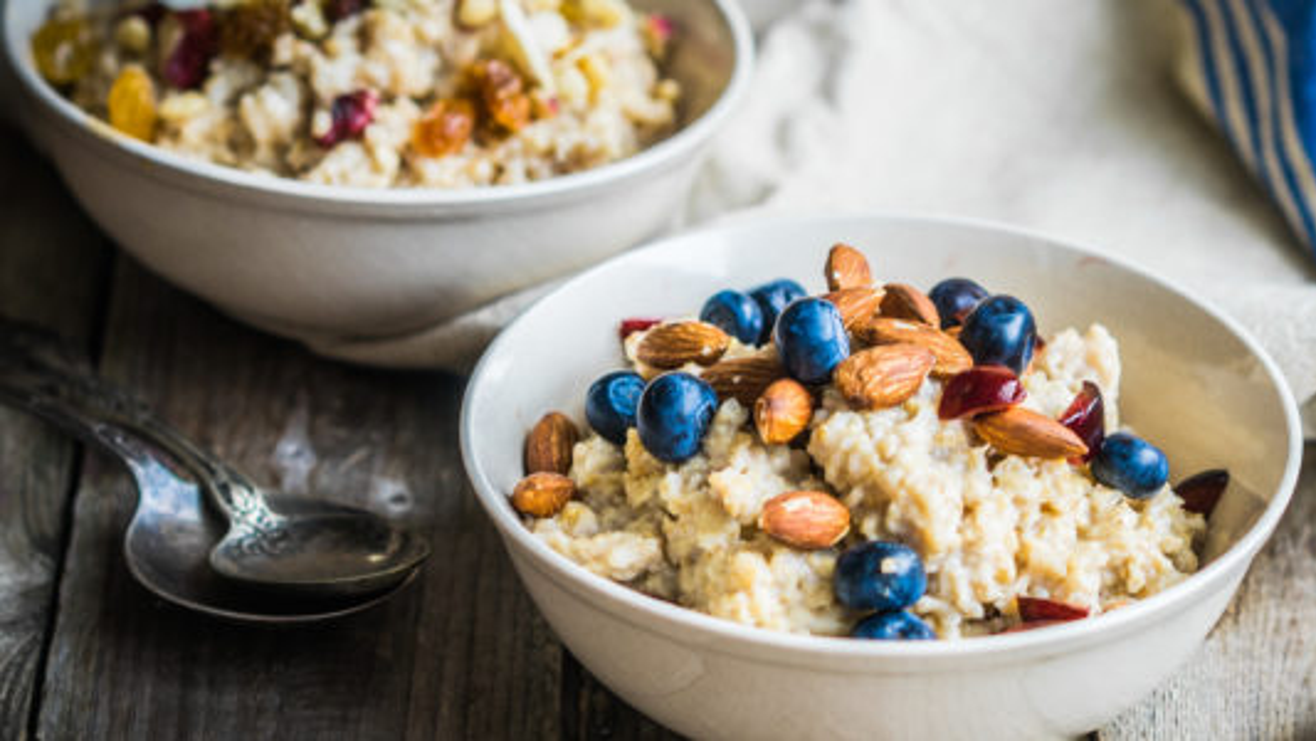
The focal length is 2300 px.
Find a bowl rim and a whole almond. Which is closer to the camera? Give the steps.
Bowl rim: at (882, 650), depth ≈ 38.9 cm
Whole almond: at (1028, 433), depth ≈ 43.0 cm
Depths: 38.9 < 43.0
Closer: bowl rim
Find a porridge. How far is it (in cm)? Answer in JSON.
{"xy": [865, 468], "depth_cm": 42.3}
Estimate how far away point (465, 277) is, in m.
0.53
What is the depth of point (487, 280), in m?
0.54
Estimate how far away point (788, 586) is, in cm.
41.4
